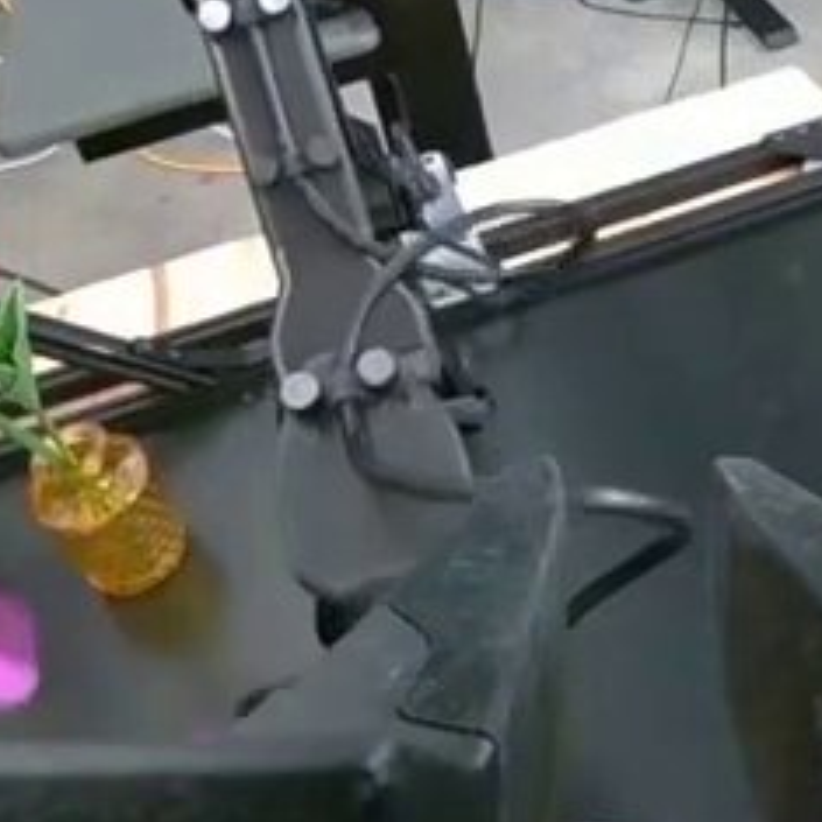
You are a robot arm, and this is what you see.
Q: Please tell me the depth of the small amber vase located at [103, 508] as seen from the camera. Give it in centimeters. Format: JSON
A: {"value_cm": 65.5}
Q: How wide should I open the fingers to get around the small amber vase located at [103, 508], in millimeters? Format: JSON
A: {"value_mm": 67}
